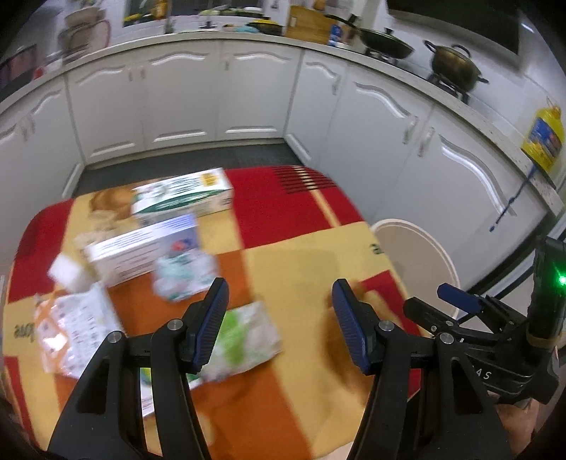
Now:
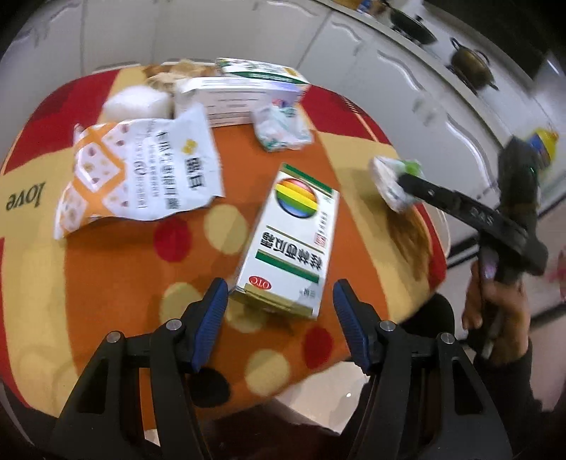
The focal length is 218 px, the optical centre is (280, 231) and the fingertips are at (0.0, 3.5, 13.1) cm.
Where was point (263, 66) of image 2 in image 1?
[175, 185]
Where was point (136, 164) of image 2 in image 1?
[73, 334]
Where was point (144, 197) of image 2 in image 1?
[82, 362]
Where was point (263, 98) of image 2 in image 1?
[162, 246]
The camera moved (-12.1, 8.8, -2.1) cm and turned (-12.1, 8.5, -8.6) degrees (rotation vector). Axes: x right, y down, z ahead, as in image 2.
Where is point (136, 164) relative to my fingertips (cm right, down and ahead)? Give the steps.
Match in image 1: (73, 334)
Lens distortion: too large to triangulate
Depth by eye ≈ 12.0 cm
Right of the camera ≈ -9.8 cm
Down from the camera ≈ -4.6 cm
Offset = (right, down, depth) - fingertips = (-9.8, -4.6, 12.0) - (0.0, 3.5, 13.1) = (-9.8, -8.1, -1.1) cm
Between the fingers? no
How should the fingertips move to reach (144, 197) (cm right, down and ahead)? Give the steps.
Match in image 1: (82, 362)
Lens distortion: too large to triangulate
Depth by eye ≈ 11.6 cm
Right of the camera ≈ -8.4 cm
Down from the camera ≈ -2.1 cm
Offset = (right, down, depth) - fingertips = (-8.4, -2.1, 11.6) - (0.0, 3.5, 13.1) = (-8.4, -5.6, -1.5) cm
Between the fingers? no
